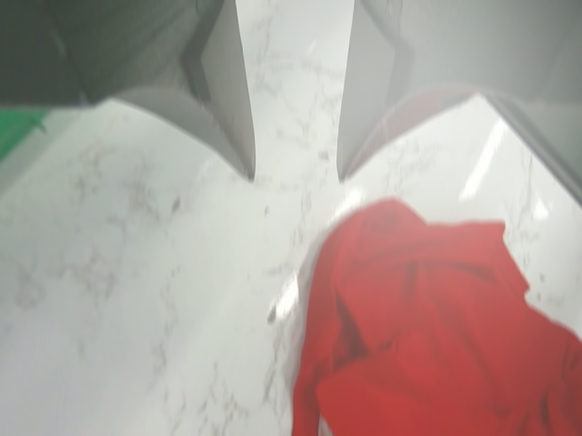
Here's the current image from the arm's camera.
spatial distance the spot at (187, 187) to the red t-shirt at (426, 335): 0.278 m
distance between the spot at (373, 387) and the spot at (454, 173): 0.261 m
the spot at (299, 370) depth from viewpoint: 0.313 m
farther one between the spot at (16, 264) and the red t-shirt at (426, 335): The red t-shirt at (426, 335)
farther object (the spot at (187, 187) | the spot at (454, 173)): The spot at (454, 173)
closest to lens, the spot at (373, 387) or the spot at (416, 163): The spot at (373, 387)
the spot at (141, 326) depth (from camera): 0.279 m
